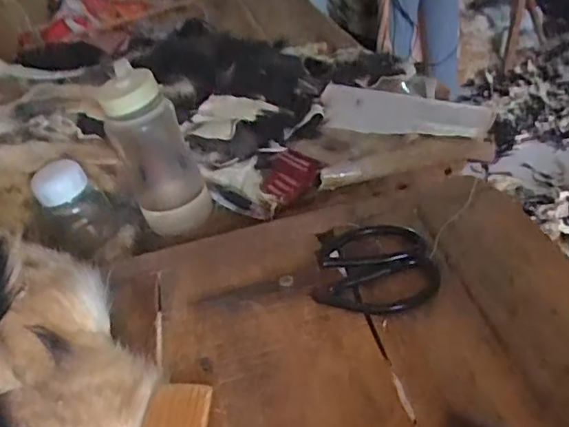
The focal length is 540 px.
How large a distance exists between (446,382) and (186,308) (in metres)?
0.23

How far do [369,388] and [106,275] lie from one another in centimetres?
25.5

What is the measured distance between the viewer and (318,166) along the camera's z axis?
677 millimetres

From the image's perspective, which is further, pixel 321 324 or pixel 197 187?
pixel 197 187

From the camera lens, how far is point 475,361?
39.4 cm

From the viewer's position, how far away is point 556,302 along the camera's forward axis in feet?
1.40

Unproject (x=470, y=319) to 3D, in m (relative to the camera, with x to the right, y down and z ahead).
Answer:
(0.145, 0.083, 0.420)

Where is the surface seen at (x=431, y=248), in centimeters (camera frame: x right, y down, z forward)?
(13.2, 3.1, 48.3)

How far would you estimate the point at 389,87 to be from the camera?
83.4 cm

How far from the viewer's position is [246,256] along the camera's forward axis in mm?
524

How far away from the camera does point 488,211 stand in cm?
51.5

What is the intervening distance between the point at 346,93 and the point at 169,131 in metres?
0.31

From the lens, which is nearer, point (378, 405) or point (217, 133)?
point (378, 405)

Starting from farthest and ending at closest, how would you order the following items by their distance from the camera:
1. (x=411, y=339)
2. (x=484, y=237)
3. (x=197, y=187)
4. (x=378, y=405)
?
1. (x=197, y=187)
2. (x=484, y=237)
3. (x=411, y=339)
4. (x=378, y=405)

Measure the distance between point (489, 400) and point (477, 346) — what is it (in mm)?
43

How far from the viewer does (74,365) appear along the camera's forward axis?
0.41 m

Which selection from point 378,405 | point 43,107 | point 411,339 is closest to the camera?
point 378,405

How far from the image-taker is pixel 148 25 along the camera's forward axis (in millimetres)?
1296

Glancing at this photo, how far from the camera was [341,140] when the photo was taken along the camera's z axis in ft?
2.35

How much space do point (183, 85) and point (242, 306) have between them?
44.8 centimetres

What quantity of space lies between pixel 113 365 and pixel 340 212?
0.883 feet

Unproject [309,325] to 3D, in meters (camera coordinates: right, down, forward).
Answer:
(0.021, 0.094, 0.453)

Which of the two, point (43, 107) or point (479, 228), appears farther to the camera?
point (43, 107)
